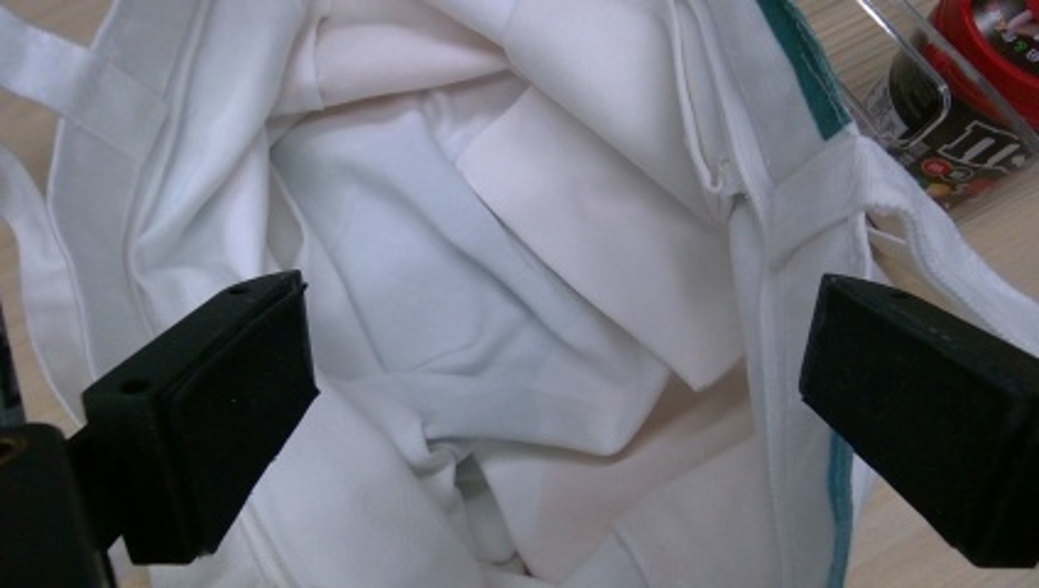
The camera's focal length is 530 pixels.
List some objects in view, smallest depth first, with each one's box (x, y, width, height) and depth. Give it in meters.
clear plastic container: [799, 0, 240, 218], 0.174 m
white tote bag: [0, 0, 1039, 588], 0.222 m

